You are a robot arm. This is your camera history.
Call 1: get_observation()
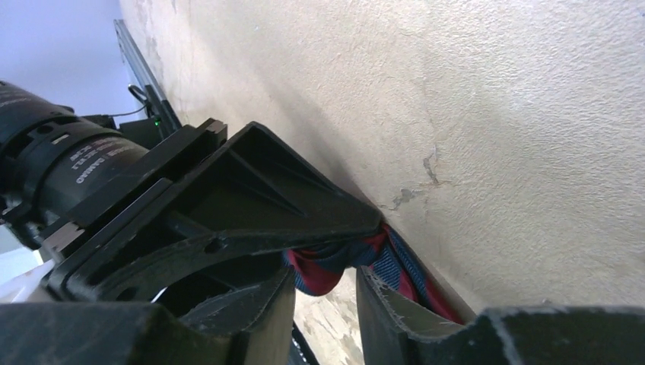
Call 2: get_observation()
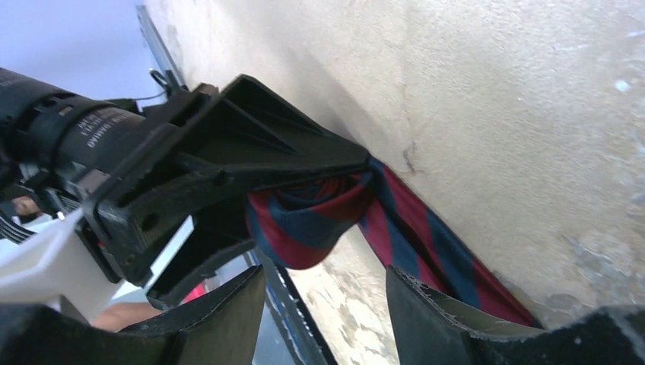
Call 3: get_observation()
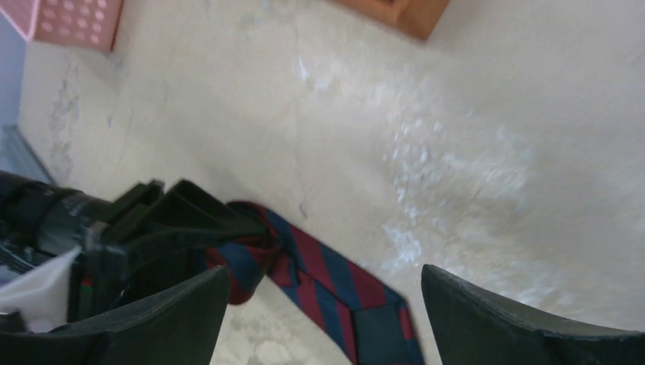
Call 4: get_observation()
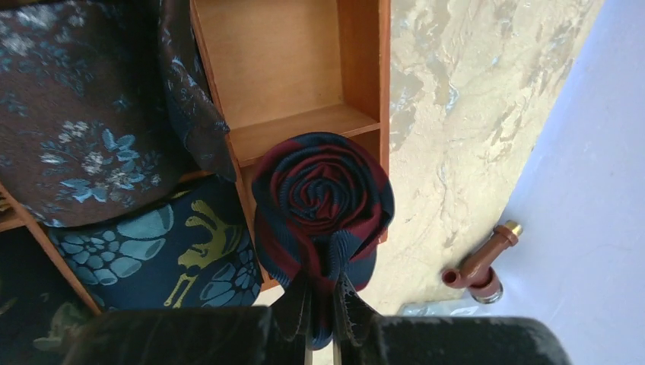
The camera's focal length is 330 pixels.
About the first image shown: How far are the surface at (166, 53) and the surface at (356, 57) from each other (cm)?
It comes to 37.9 cm.
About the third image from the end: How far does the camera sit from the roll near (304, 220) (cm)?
I'd estimate 15.7 cm.
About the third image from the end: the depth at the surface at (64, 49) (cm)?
Roughly 66.4 cm.
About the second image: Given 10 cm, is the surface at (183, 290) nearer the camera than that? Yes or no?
no
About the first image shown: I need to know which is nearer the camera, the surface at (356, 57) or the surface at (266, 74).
The surface at (356, 57) is in front.
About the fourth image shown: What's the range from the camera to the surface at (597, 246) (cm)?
31.1 cm from the camera.
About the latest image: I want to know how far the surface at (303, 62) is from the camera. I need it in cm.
About 19.6 cm from the camera.
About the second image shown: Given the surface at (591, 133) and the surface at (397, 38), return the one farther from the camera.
My answer is the surface at (397, 38).
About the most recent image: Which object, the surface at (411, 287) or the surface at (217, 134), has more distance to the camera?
My answer is the surface at (411, 287).
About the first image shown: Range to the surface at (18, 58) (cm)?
I'd estimate 60.4 cm.
